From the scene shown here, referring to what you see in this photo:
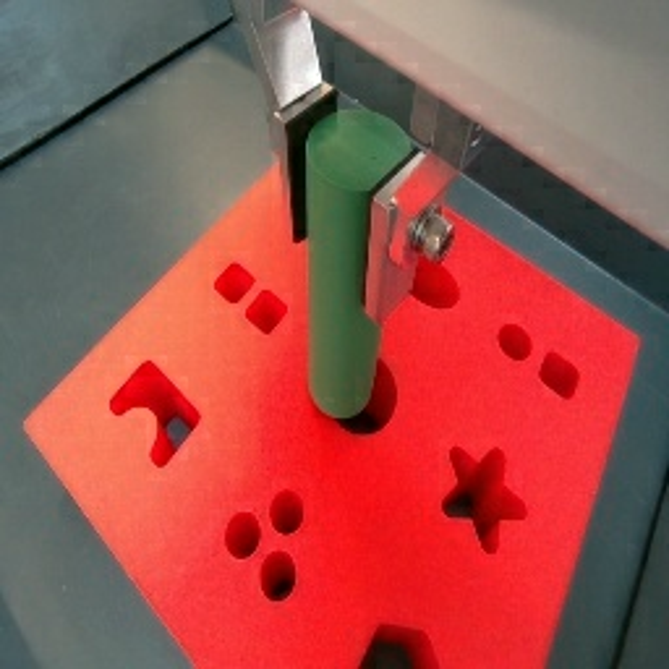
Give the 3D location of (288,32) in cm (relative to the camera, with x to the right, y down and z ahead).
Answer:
(-1.2, -6.8, 12.2)

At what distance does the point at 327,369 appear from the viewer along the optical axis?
0.174m

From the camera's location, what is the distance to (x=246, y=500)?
181 mm

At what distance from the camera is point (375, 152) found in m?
0.126

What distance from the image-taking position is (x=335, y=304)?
148 mm

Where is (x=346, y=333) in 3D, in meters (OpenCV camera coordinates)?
(0.007, 0.000, 0.157)

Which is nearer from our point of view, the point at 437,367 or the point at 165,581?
the point at 165,581

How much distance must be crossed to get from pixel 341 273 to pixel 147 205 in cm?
25.1

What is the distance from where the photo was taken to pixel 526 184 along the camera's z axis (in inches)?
12.59

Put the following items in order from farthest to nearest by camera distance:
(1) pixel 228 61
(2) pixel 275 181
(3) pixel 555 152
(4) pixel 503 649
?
(1) pixel 228 61, (2) pixel 275 181, (4) pixel 503 649, (3) pixel 555 152

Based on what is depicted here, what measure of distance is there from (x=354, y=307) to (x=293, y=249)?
0.344 ft

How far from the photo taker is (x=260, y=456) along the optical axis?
0.189 metres

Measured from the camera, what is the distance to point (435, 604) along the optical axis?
0.539ft

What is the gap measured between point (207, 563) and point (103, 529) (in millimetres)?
48

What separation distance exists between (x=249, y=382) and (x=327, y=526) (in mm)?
66

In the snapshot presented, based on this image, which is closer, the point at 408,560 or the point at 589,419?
the point at 408,560

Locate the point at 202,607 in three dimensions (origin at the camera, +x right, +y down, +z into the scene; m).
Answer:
(-0.050, 0.082, 0.162)

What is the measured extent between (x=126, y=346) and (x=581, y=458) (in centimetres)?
23.1

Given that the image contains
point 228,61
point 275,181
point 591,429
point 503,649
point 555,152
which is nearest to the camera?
point 555,152

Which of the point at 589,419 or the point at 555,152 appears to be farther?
the point at 589,419

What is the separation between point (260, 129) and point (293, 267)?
0.588 feet

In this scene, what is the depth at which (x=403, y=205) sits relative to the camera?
11.0 cm

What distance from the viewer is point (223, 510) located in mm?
178
